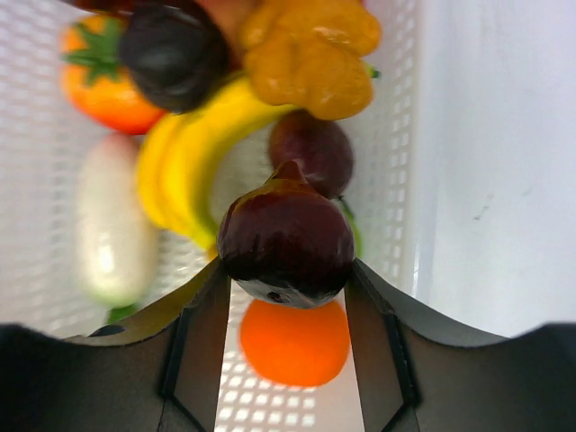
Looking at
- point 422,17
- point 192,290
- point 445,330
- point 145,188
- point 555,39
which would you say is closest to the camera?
point 445,330

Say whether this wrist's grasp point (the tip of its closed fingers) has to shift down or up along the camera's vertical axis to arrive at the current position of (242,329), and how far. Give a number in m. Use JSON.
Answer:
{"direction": "down", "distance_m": 0.054}

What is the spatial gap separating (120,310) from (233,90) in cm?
17.9

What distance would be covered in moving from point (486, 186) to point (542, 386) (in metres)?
0.273

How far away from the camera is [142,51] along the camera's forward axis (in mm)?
174

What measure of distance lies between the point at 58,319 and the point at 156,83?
7.32 inches

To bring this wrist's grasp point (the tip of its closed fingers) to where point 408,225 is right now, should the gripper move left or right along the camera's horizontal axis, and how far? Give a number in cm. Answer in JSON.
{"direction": "right", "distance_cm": 6.3}

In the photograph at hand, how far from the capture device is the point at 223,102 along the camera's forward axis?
20.5 centimetres

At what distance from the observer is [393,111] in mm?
205

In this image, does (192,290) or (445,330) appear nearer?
(445,330)

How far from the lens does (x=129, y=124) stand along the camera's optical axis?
0.230m

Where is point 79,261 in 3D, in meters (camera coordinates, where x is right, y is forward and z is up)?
(-0.145, 0.240, -0.028)

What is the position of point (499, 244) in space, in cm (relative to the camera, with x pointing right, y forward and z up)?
(16.4, 27.5, -1.9)

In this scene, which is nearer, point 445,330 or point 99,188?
point 445,330

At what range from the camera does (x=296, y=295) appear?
0.126 m

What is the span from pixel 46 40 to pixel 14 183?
97 mm

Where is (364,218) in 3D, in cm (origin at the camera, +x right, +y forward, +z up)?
(4.7, 23.1, 0.1)

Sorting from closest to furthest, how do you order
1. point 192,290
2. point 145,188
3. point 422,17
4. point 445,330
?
point 445,330, point 192,290, point 422,17, point 145,188

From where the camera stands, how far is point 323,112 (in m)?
0.176

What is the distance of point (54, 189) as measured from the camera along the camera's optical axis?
9.60 inches

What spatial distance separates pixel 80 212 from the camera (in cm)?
23.6

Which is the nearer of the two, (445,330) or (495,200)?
(445,330)

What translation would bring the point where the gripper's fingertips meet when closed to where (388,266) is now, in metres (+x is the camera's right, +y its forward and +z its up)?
(0.058, 0.055, -0.008)

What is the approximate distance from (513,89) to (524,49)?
1.23 inches

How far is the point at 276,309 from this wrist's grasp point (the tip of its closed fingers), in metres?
0.083

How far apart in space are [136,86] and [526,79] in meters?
0.281

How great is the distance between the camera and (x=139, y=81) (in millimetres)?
183
